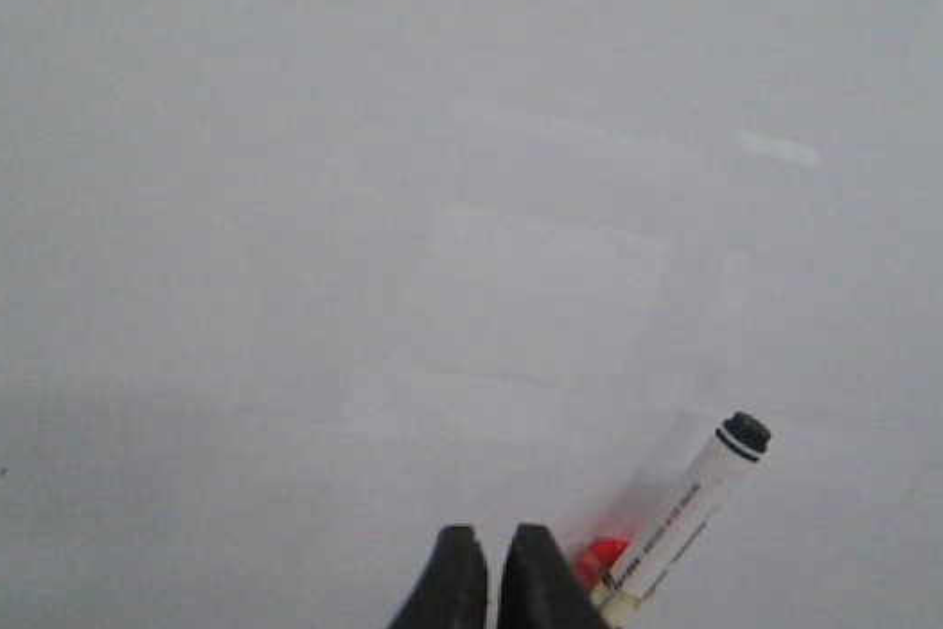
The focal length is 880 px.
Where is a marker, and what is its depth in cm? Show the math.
Position in the image: (735, 446)
Endpoints: (664, 507), (699, 535)
Span in the image = sqrt((699 - 664)**2 + (535 - 507)**2) = 45 px
True span ~ 1.4 cm
Depth = focal length * true span / span in the image = 880 * 1.4 / 45 = 27.4 cm
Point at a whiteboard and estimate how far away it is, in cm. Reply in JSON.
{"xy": [331, 252], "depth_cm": 24.4}
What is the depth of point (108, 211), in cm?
23.1
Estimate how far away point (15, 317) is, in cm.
24.0
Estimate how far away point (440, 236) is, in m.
0.246
